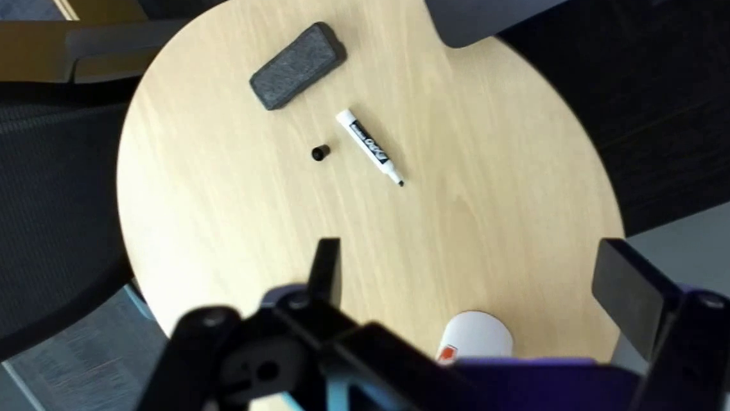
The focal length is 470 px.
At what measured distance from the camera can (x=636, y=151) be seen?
43.42 inches

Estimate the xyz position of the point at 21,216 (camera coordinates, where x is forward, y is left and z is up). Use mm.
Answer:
(813, 579, -19)

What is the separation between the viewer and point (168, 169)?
727 millimetres

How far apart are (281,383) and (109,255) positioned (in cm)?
98.3

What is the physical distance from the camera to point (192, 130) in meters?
0.686

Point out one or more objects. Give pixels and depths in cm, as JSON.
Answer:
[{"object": "table", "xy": [509, 194], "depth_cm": 56.0}]

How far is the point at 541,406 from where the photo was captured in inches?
3.32

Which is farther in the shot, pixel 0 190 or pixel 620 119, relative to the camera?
pixel 620 119

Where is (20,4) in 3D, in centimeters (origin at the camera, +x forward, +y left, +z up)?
(149.0, 106.7, 62.5)

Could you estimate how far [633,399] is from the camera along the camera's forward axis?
0.076 m

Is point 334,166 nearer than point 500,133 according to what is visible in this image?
No

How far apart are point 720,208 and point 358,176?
33.72 inches

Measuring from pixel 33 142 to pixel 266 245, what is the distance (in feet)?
1.434

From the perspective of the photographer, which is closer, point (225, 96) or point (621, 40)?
point (225, 96)

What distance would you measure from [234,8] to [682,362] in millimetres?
623

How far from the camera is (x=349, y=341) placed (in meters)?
0.093

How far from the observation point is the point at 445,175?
0.578m

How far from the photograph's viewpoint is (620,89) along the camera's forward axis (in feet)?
3.554
